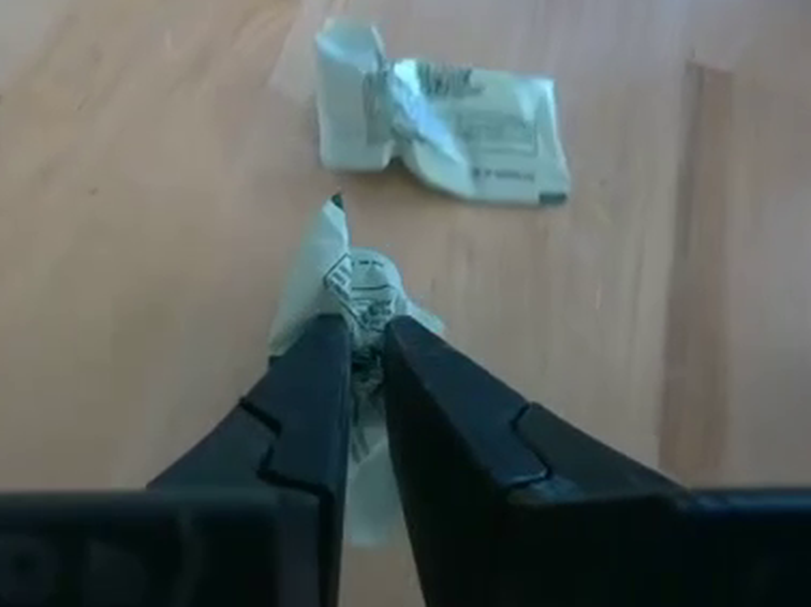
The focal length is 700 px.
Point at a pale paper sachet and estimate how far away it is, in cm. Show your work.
Pixel: (453, 119)
Opposite edges: (318, 89), (559, 142)
Size in the image = sqrt((559 - 318)**2 + (142 - 89)**2) = 247 px
Actual size ~ 5.0 cm
Depth = focal length * actual size / size in the image = 700 * 5.0 / 247 = 14.2 cm
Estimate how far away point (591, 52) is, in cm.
15.8
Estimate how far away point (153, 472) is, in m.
0.11
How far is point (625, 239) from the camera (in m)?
0.14
